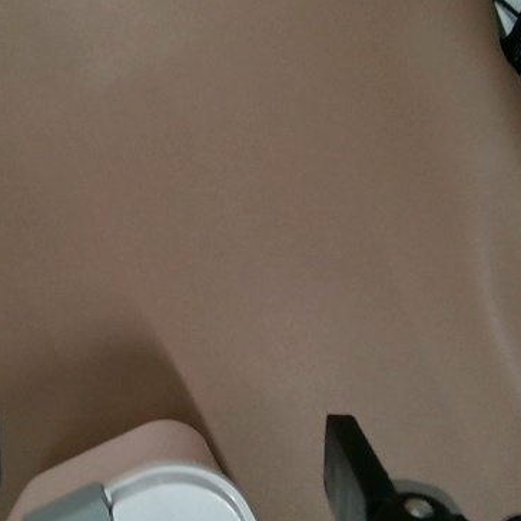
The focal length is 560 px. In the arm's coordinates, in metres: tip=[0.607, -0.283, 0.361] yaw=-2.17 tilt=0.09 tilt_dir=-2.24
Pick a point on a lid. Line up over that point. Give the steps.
Lid: at (178, 517)
Spot straight below the gripper: (150, 263)
Error right in the picture ~ 0.013 m
Error up in the picture ~ -0.159 m
Picture right, in the arm's axes = (cos(yaw), sin(yaw)) = (cos(-2.17), sin(-2.17)) = (-0.564, -0.826)
Picture up, in the arm's axes = (-sin(yaw), cos(yaw)) = (0.826, -0.564)
Move = error right * picture right + error up * picture up = 0.013 * (-0.564, -0.826) + (-0.159) * (0.826, -0.564) = (-0.139, 0.079) m
Goal = tip + move = (0.607, -0.283) + (-0.139, 0.079) = (0.468, -0.204) m
Length of the move = sqrt((-0.139)**2 + 0.079**2) = 0.160 m
Lined up to begin with (within 0.02 m)? 0.160 >= 0.02, so no
